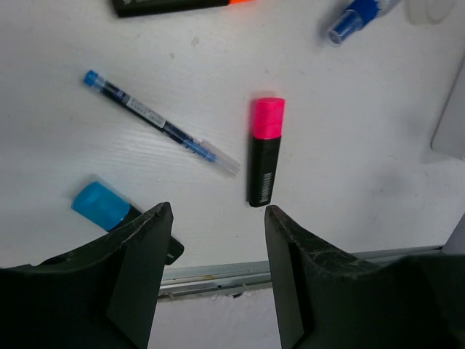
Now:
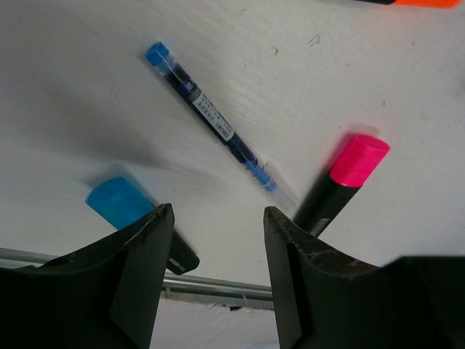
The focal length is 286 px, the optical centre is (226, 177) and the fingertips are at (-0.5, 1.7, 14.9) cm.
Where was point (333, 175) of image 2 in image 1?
[256, 134]
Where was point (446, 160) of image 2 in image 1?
[338, 101]
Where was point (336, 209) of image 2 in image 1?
[272, 161]
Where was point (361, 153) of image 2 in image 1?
[266, 109]
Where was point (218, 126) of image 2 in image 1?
[151, 117]
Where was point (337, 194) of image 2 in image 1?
[265, 148]
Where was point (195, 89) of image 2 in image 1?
[125, 94]
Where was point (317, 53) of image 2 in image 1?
[201, 49]
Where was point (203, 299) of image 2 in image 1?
[206, 294]
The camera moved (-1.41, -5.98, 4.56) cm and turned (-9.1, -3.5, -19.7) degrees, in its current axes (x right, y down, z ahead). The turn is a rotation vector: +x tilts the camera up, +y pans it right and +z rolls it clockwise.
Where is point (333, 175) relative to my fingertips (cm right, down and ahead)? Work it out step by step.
In image 1: (256, 134)
Lens distortion: small
With the camera's turn undone = (256, 134) rotated by (9.1, 3.5, 19.7) degrees = (296, 103)
Parallax in y = 103 − 175 = -72 px
Pixels from centre = 103 − 177 = -74 px
Depth = (focal length × move down − pixels from centre × move ahead) ÷ parallax = (286 × (-5.98) − (-74) × 4.56) ÷ (-72) = (-1710.28 − (-337.44)) ÷ (-72) = -1372.84 ÷ (-72) = 19.1 cm
Right of the camera = (x − centre x) × depth ÷ focal length = (333 − 226) × 19.1 ÷ 286 = 7.1 cm
Down from the camera = (y − centre y) × depth ÷ focal length = (175 − 177) × 19.1 ÷ 286 = -0.1 cm
From the fingertips = (right, down, depth) − fingertips = (7.1, -0.1, 19.1) − (-0.5, 1.7, 14.9) = (7.6, -1.8, 4.2) cm
Between the fingers? no
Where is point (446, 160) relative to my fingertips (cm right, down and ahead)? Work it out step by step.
In image 1: (338, 101)
Lens distortion: small
With the camera's turn undone = (338, 101) rotated by (9.1, 3.5, 19.7) degrees = (393, 97)
Parallax in y = 97 − 160 = -63 px
Pixels from centre = 97 − 177 = -80 px
Depth = (focal length × move down − pixels from centre × move ahead) ÷ parallax = (286 × (-5.98) − (-80) × 4.56) ÷ (-63) = (-1710.28 − (-364.8)) ÷ (-63) = -1345.48 ÷ (-63) = 21.4 cm
Right of the camera ≈ 16.7 cm
Down from the camera ≈ -1.3 cm
From the fingertips = (right, down, depth) − fingertips = (16.7, -1.3, 21.4) − (-0.5, 1.7, 14.9) = (17.2, -3.0, 6.5) cm
Between the fingers? no
